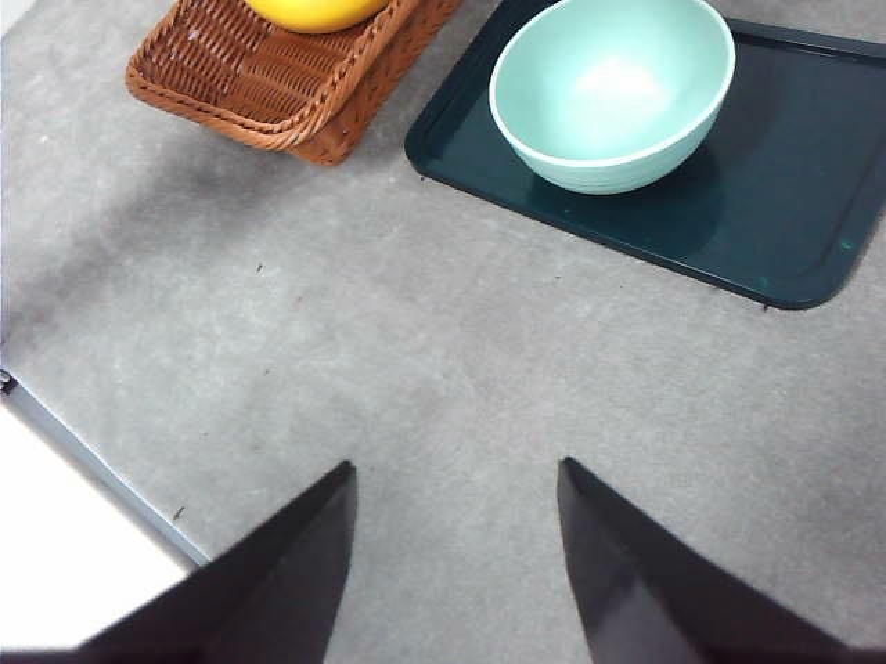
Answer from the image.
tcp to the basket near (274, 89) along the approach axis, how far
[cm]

39.9 cm

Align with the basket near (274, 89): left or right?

left

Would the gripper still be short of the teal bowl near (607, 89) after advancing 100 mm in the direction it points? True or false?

true

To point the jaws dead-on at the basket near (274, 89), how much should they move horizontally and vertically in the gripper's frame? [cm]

left by 13.4 cm; up by 7.1 cm

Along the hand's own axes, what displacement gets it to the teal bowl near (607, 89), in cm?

right by 8.9 cm; up by 7.1 cm; forward by 29.0 cm

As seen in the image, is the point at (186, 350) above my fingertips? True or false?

true

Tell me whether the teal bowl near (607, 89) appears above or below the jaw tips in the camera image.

above

